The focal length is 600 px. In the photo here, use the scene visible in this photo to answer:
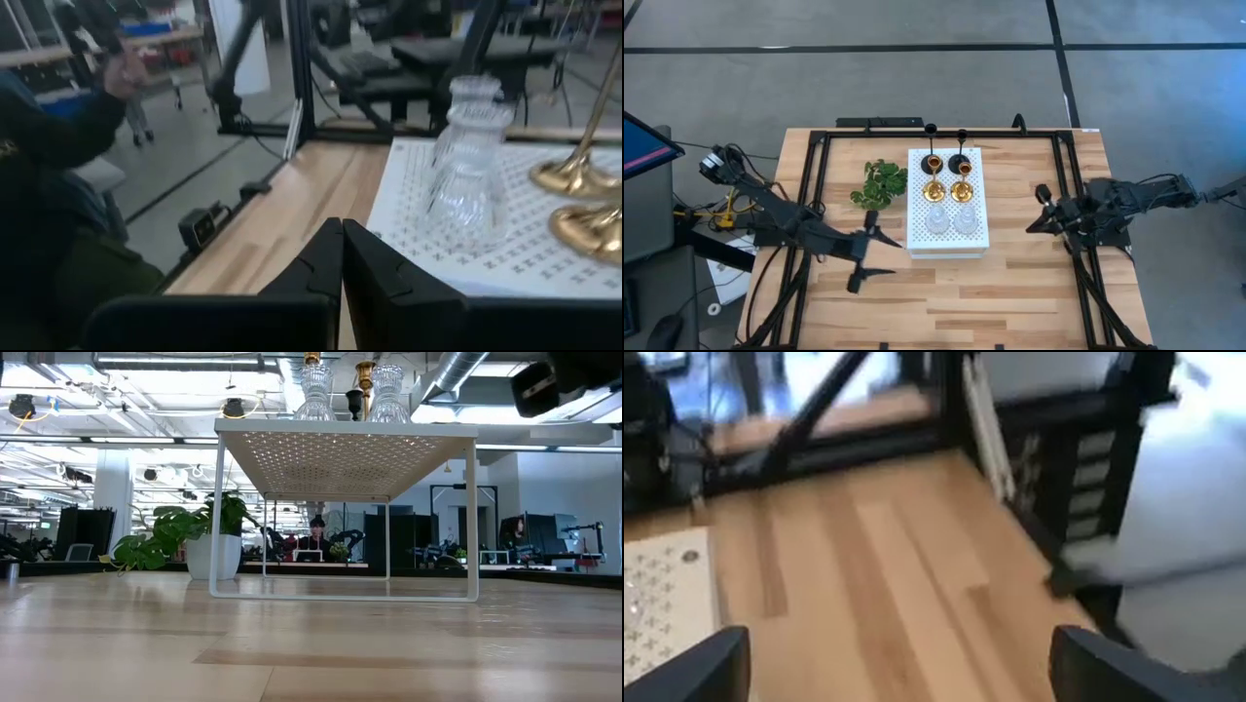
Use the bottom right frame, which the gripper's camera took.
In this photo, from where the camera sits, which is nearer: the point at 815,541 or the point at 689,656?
the point at 689,656

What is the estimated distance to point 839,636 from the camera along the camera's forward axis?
20.21 inches

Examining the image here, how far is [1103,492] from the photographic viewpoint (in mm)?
893

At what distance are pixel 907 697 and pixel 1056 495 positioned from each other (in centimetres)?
48.5

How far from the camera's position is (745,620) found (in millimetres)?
531

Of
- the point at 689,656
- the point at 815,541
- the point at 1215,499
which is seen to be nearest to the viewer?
the point at 689,656

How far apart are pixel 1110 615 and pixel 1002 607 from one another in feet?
0.297

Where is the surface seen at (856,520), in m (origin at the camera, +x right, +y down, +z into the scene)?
(-0.090, -0.006, 0.663)

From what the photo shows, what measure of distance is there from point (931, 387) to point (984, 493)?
0.168m

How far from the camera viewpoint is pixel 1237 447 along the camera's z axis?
8.565 ft

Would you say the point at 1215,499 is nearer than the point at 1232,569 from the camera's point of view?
No

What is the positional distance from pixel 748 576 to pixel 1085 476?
1.636ft

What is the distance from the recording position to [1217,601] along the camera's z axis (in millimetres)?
1888

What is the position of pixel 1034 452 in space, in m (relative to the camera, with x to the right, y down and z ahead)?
(0.128, -0.099, 0.822)

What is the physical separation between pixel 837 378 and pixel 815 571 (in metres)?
0.233

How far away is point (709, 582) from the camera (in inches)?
12.38

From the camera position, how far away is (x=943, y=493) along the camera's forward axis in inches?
27.61

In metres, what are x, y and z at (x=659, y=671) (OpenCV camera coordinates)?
(-0.039, 0.021, 0.080)

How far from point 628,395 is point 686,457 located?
127 mm

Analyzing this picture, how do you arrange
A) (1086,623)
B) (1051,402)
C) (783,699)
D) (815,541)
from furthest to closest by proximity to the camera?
(1051,402) > (815,541) > (1086,623) > (783,699)

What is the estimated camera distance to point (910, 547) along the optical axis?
24.42 inches

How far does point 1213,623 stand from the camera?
180.8 cm
